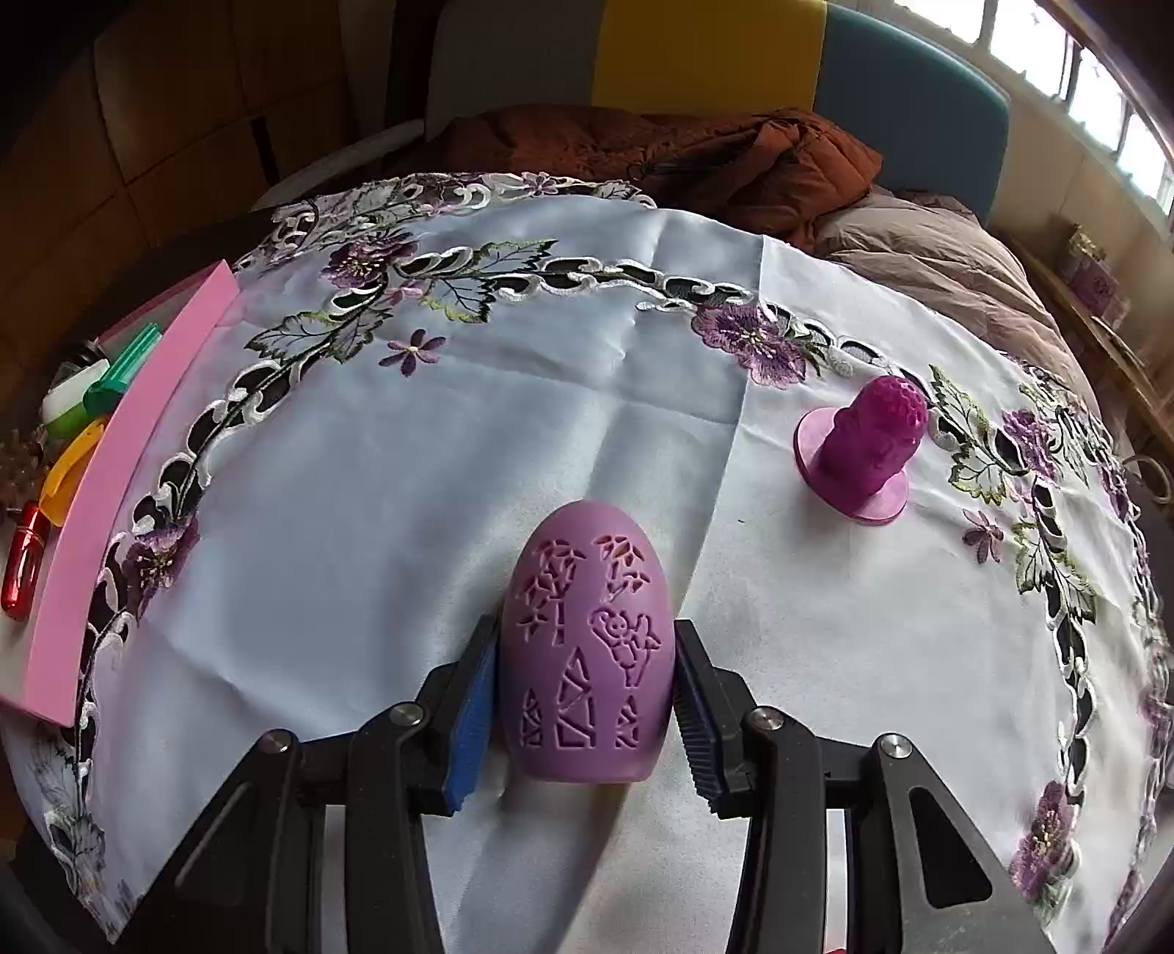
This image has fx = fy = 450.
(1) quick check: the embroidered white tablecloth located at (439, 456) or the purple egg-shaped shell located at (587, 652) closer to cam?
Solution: The purple egg-shaped shell
